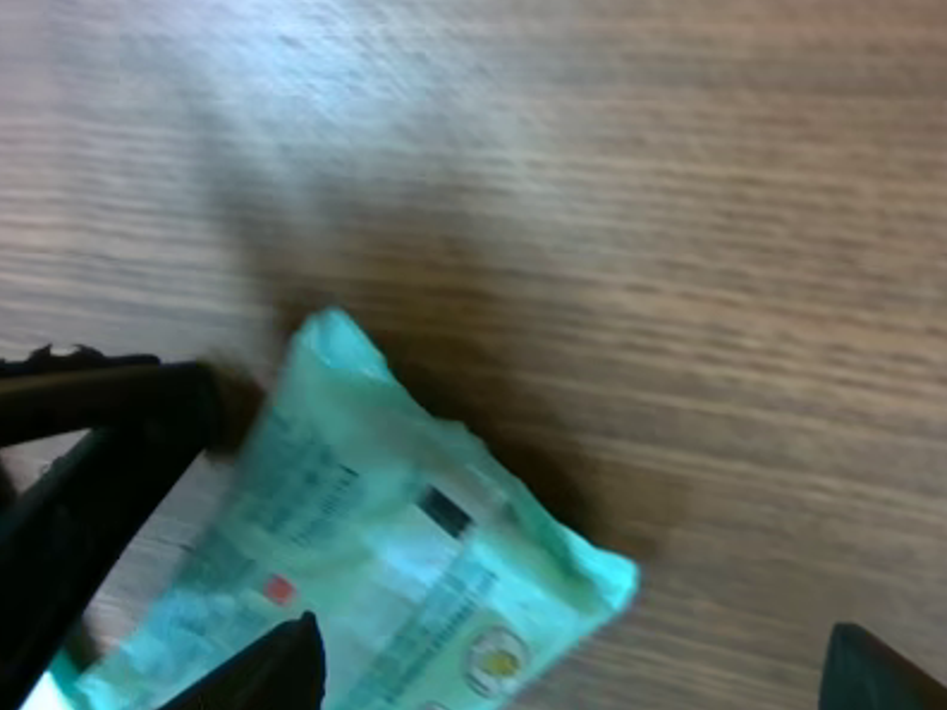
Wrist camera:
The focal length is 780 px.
Operator: In this picture, the green packet at (x=379, y=531) is left of the gripper or right?
Robot: left
Operator: Given the gripper's current pointing direction, how far ahead of the fingertips is the green packet at (x=379, y=531) (inches)? Round it. Number only.
Robot: 2
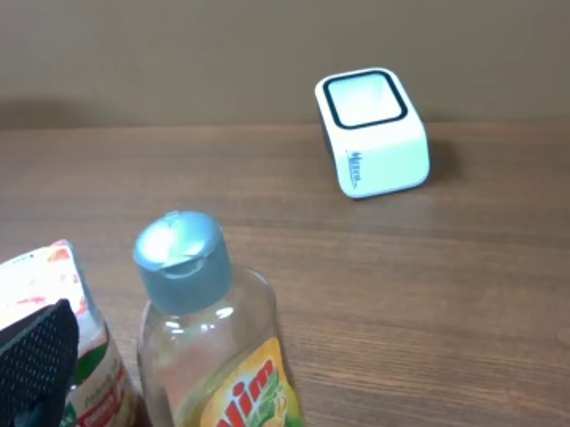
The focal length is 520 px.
Operator: In this picture, the bottle at (x=215, y=379) is left of the gripper or right?
Robot: left
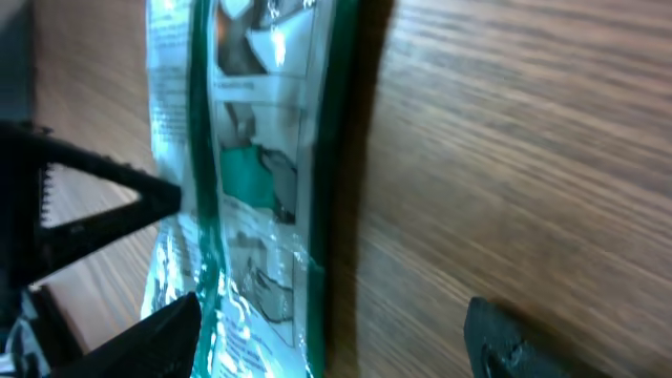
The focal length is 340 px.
Operator: In this picture, the package at (x=248, y=57) is left of the gripper or right?
Robot: left
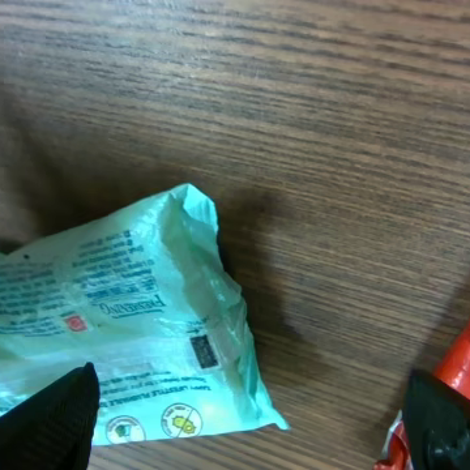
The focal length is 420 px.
Operator: In this picture, the package at (x=114, y=295) is left of the gripper or right?
Robot: left
